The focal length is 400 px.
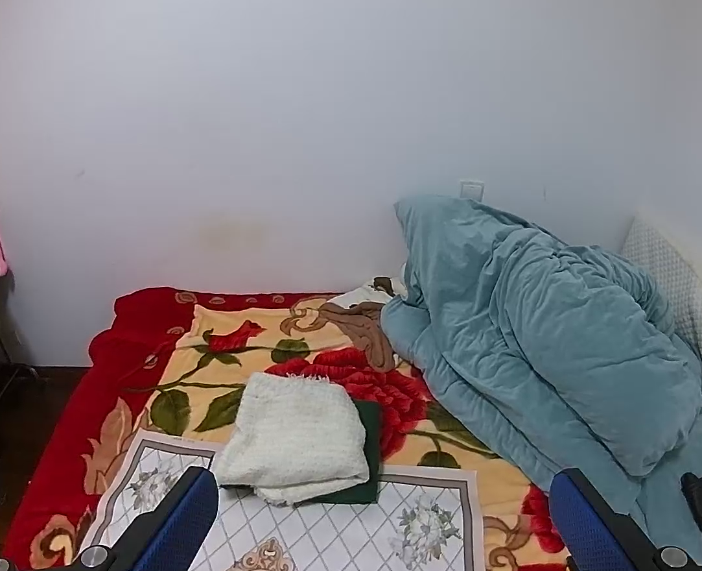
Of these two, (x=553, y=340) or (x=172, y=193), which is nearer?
(x=553, y=340)

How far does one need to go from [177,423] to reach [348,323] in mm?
692

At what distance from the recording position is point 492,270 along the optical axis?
1.112 meters

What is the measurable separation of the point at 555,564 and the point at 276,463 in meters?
0.713

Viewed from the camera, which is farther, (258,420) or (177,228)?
(177,228)

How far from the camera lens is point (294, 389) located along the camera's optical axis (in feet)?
3.137

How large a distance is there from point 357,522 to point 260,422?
0.326 meters

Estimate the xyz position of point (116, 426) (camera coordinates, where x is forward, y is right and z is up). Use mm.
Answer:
(1007, -724, -392)

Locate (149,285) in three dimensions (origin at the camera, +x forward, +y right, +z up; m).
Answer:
(1.437, -0.793, 0.028)

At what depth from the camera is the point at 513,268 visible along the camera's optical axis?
108.3 cm

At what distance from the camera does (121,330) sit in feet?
4.501

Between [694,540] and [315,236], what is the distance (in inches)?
59.30

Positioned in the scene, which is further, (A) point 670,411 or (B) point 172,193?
(B) point 172,193

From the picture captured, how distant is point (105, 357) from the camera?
4.089ft

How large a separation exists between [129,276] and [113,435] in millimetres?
667

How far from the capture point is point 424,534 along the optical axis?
77.1 cm

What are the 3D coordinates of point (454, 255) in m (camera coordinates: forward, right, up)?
(1.175, 0.309, 0.093)

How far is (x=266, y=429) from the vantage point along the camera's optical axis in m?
0.871

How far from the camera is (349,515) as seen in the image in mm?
813

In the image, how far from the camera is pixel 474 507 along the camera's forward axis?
833mm

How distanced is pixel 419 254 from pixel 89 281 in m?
1.314
